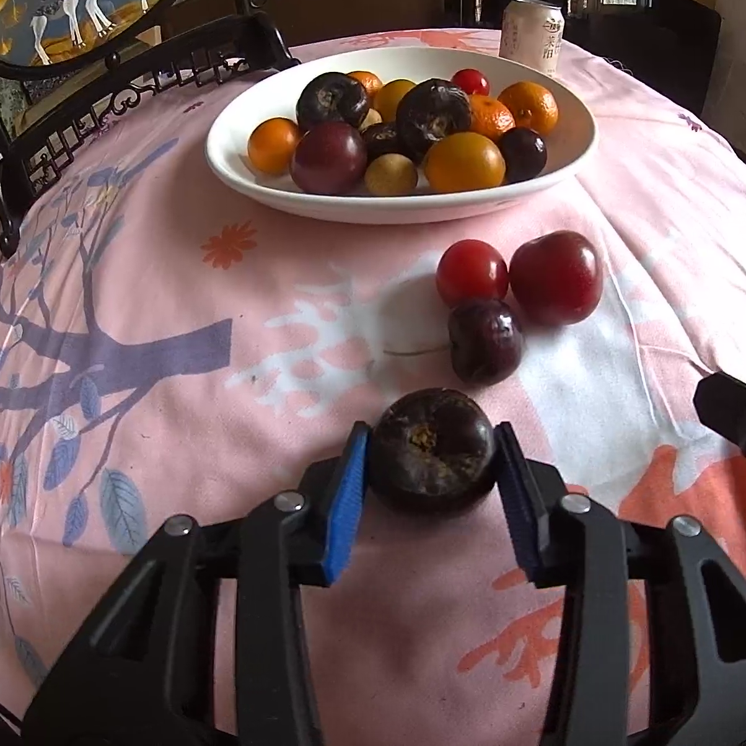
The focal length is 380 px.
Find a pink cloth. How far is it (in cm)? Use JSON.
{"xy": [174, 344], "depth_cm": 14.5}
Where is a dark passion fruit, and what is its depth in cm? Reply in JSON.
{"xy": [432, 448], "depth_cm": 10.7}
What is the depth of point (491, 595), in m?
0.099
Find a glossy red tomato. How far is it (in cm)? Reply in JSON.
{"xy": [469, 269], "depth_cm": 14.3}
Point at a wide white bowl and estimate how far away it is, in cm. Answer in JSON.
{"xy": [270, 98], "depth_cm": 23.9}
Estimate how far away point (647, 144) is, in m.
0.255
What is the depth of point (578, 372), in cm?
14.4
